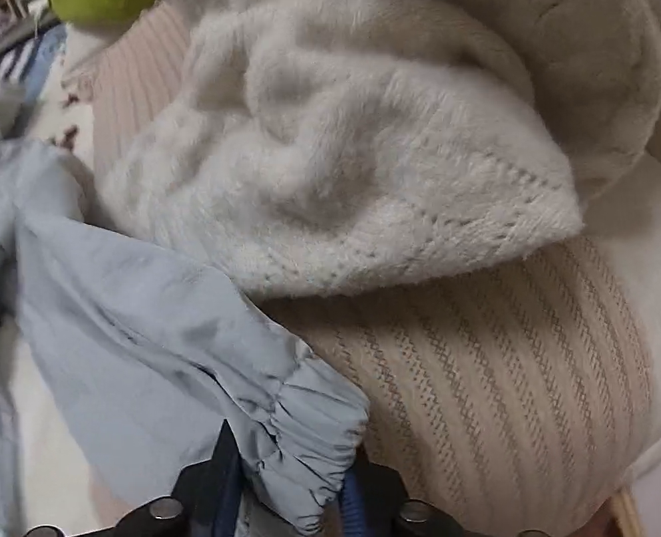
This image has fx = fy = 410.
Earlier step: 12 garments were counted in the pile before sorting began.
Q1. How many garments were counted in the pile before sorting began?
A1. There were 12 garments counted before sorting began.

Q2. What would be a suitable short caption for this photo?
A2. A black gripper holds a garment beside a pile of soft knitted clothes.

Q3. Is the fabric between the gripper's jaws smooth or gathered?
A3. It is gathered and wrinkled.

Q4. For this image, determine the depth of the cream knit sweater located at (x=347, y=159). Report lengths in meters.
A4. 0.112 meters

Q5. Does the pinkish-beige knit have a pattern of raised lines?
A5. Yes, it does.

